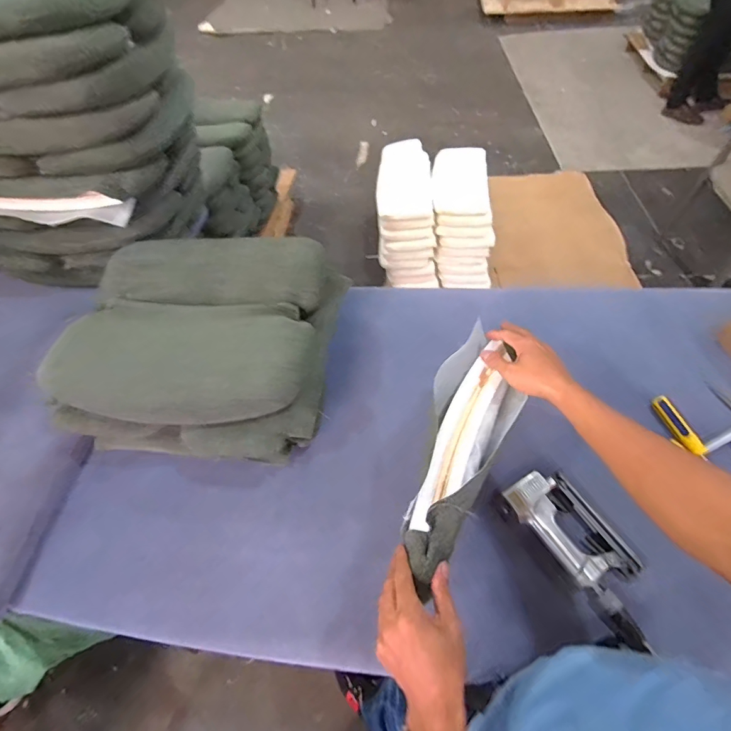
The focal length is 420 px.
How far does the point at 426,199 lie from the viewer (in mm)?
1640

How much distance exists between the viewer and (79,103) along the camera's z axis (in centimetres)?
73.4

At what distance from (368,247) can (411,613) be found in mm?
2070

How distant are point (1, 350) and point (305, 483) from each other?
78.0 cm

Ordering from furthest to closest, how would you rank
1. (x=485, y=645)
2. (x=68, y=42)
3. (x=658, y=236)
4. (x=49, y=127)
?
(x=658, y=236)
(x=49, y=127)
(x=68, y=42)
(x=485, y=645)

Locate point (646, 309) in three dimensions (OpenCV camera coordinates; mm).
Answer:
(576, -115, 857)

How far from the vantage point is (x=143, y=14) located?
0.840m

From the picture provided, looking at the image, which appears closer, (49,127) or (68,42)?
(68,42)

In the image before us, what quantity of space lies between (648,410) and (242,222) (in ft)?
5.336

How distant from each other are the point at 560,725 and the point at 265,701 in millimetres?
1212

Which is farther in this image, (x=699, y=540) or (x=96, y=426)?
(x=96, y=426)

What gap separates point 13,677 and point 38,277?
2.791 ft

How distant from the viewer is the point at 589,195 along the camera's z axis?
215.0 cm

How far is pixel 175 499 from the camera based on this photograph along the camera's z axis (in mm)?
703

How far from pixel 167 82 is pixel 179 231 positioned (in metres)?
0.338

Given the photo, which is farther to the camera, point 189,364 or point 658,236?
point 658,236

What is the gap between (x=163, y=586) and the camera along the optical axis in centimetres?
65.2

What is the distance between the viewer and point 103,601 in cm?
63.7

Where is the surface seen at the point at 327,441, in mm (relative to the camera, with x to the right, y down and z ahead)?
(-70, 140, 767)

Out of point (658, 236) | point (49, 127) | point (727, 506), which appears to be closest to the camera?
point (727, 506)

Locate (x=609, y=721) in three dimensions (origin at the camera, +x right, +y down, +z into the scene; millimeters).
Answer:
(173, 251, 295)

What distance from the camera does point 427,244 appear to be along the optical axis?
5.614 ft

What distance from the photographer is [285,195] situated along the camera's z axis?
2.435 m
